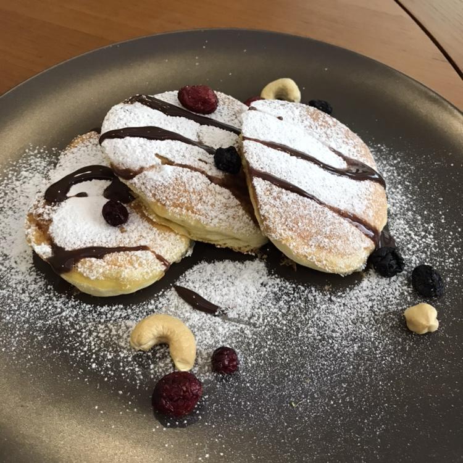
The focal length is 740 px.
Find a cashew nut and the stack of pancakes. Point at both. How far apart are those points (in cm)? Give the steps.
Cashew nut: pixel (166, 336), depth ≈ 28.5 cm
Stack of pancakes: pixel (201, 197), depth ≈ 29.8 cm
Gap in the image plane ≈ 5.5 cm
Depth gap = 29.8 − 28.5 = 1.3 cm
Distance = √(gap in the image plane² + depth gap²) = √(5.5² + 1.3²) = 5.7 cm
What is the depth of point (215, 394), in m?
0.281
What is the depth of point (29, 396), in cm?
27.6
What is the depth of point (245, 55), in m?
0.389
